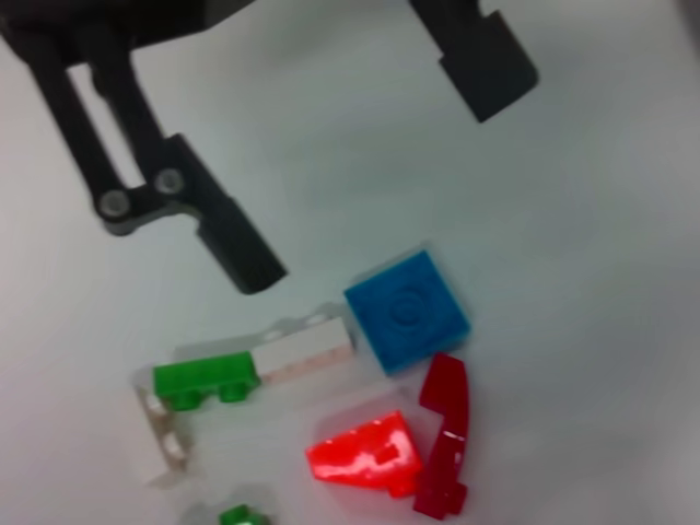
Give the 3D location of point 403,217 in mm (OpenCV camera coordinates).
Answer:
(17, -18, 241)

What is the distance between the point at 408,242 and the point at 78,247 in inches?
4.85

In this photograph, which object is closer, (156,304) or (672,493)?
(672,493)

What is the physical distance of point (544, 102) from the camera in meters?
0.25

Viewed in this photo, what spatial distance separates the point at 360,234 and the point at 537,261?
0.206 ft

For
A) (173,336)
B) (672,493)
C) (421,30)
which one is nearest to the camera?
(672,493)

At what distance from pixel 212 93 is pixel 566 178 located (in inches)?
5.58

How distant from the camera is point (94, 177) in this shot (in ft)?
0.42

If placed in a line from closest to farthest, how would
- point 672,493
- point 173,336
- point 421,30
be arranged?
point 672,493
point 173,336
point 421,30

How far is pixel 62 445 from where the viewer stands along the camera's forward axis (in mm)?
223

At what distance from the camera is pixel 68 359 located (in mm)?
234

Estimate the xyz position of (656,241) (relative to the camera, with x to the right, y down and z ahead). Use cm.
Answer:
(10.2, -0.9, 22.8)

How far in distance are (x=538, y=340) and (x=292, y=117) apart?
4.96 inches

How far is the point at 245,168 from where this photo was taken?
255 mm

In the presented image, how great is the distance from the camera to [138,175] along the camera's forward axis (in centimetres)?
26.0

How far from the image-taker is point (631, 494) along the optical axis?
0.660ft

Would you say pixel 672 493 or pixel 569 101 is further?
pixel 569 101

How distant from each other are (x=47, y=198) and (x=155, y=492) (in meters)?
0.12

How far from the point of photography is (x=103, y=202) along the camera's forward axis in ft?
0.41

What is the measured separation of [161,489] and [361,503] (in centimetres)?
6.5

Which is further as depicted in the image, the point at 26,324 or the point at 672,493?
the point at 26,324

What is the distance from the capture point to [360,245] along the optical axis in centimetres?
23.9

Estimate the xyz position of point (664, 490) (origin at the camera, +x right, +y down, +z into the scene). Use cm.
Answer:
(9.2, 6.7, 20.1)
